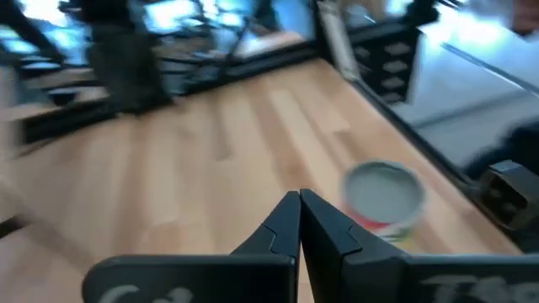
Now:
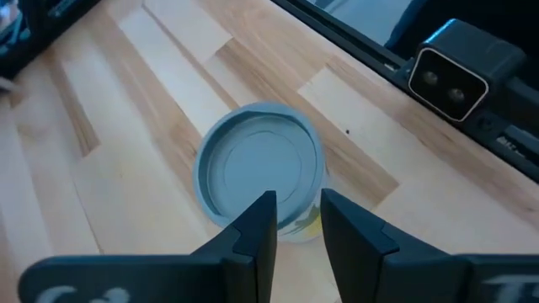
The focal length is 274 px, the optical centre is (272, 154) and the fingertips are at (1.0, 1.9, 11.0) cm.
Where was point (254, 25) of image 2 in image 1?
[367, 126]
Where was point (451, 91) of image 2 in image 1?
[507, 203]
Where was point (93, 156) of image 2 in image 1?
[226, 162]
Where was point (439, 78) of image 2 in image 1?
[500, 193]
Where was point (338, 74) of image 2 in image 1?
[424, 176]
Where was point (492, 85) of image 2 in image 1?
[535, 205]
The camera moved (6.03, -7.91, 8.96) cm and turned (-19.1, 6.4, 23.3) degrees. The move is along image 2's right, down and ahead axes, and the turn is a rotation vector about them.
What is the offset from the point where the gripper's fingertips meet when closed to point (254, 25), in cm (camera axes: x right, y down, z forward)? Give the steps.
Same point in image 1: (367, 126)
Lens distortion: small
With the camera's turn undone = (367, 126) rotated by (19.1, -6.4, -23.3) degrees = (304, -2)
Shift in x = 304 − 254 = 50 px
Pixels from centre = 304 − 272 = 32 px
Depth = (focal length × move right − pixels from centre × move ahead) ÷ shift = (274 × 6.03 − 32 × 8.96) ÷ 50 = (1652.22 − 286.72) ÷ 50 = 1365.5 ÷ 50 = 27.3 cm
Right of the camera = (x − centre x) × depth ÷ focal length = (254 − 272) × 27.3 ÷ 274 = -1.8 cm
Down from the camera = (y − centre y) × depth ÷ focal length = (25 − 154) × 27.3 ÷ 274 = -12.9 cm
Offset = (right, down, depth) − fingertips = (-1.8, -12.9, 27.3) − (1.0, 1.9, 11.0) = (-2.8, -14.8, 16.3) cm
Between the fingers? no
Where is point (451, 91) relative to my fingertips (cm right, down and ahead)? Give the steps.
Same point in image 1: (507, 203)
Lens distortion: small
With the camera's turn undone = (507, 203) rotated by (19.1, -6.4, -23.3) degrees = (451, 25)
Shift in y = 25 − 91 = -66 px
Pixels from centre = 25 − 154 = -129 px
Depth = (focal length × move down − pixels from centre × move ahead) ÷ shift = (274 × (-7.91) − (-129) × 8.96) ÷ (-66) = (-2167.34 − (-1155.84)) ÷ (-66) = -1011.5 ÷ (-66) = 15.3 cm
Right of the camera ≈ 10.2 cm
Down from the camera ≈ -3.6 cm
Offset = (right, down, depth) − fingertips = (10.2, -3.6, 15.3) − (1.0, 1.9, 11.0) = (9.2, -5.5, 4.3) cm
Between the fingers? no
